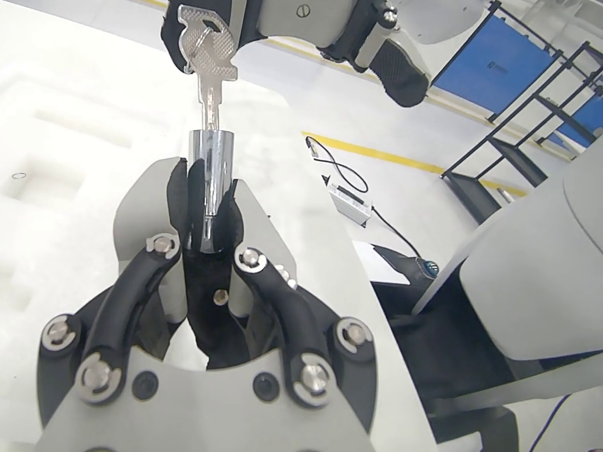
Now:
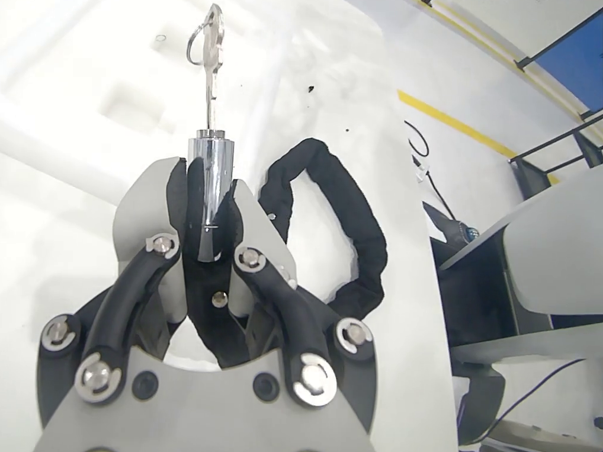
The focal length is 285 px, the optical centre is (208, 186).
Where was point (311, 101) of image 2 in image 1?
hidden
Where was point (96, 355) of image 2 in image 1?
on the gripper
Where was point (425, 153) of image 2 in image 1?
[364, 189]
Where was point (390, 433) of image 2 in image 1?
out of view
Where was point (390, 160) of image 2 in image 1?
[321, 237]
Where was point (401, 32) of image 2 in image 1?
[314, 87]
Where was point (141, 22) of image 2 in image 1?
out of view
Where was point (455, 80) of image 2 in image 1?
[371, 117]
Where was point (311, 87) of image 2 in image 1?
hidden
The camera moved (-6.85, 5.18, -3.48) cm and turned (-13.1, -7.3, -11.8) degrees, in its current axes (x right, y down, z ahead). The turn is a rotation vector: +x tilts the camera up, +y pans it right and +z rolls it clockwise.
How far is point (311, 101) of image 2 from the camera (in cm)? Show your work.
Match in image 1: hidden, so can't triangulate
Depth by eye ≈ 37.0 cm
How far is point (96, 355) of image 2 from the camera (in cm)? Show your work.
Match in image 1: it moves with the camera, so can't triangulate
Depth by eye ≈ 6.1 cm
